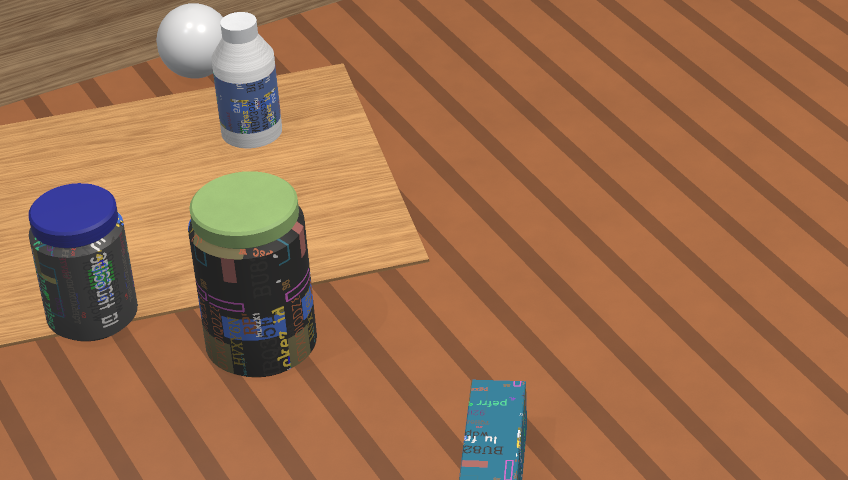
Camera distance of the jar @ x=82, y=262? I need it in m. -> 1.47m
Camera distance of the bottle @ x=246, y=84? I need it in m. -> 1.68m
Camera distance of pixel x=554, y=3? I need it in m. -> 1.89m
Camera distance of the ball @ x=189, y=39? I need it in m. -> 1.76m
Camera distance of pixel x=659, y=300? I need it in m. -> 1.53m
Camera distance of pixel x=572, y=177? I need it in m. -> 1.66m
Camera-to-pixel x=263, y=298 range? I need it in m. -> 1.43m
